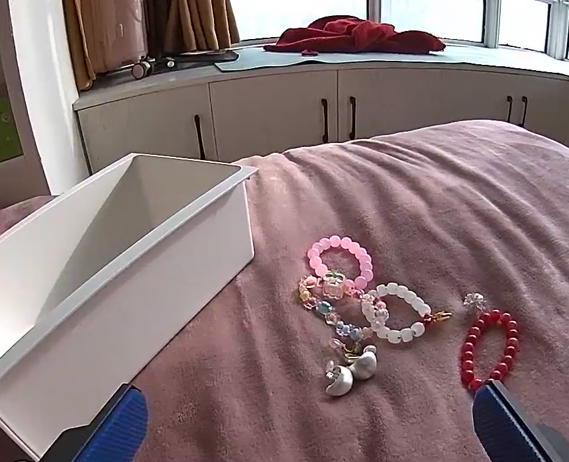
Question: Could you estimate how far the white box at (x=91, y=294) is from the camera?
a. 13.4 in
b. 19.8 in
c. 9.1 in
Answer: c

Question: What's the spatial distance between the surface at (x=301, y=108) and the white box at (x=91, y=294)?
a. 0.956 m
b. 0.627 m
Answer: a

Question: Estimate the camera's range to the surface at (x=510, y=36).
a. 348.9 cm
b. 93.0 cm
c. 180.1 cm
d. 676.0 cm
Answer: c

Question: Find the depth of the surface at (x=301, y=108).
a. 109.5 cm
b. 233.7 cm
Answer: a

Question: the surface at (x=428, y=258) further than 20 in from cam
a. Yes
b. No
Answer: b

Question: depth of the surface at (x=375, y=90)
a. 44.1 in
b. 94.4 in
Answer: a

